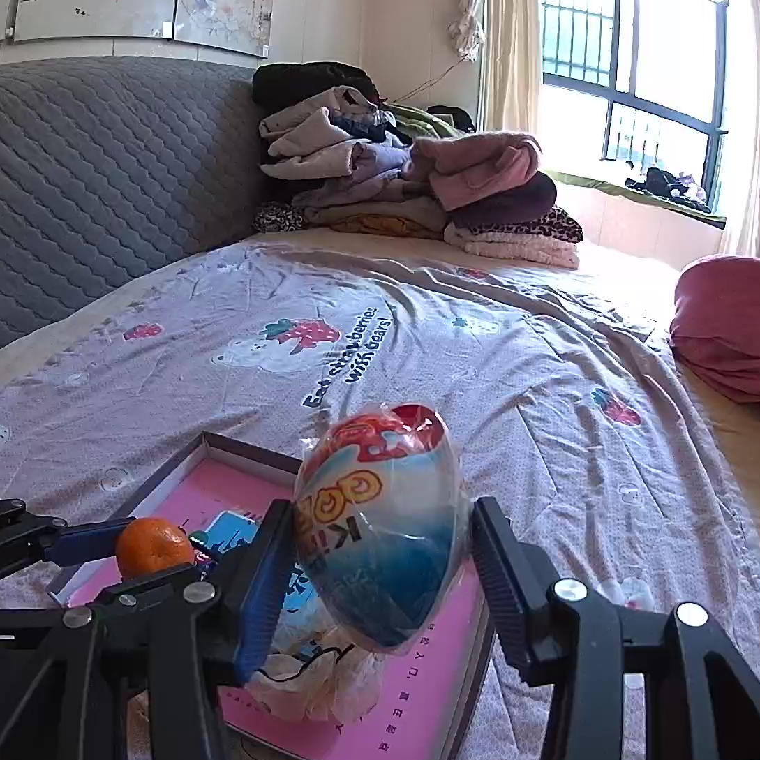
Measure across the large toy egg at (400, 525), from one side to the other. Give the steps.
Real span ≈ 4.3 cm
Edges: (298, 551), (468, 509)
Span in pixels = √((468 − 298)² + (551 − 509)²) = 175 px
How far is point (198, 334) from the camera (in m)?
0.60
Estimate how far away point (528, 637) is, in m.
0.07
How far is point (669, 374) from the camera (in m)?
0.52
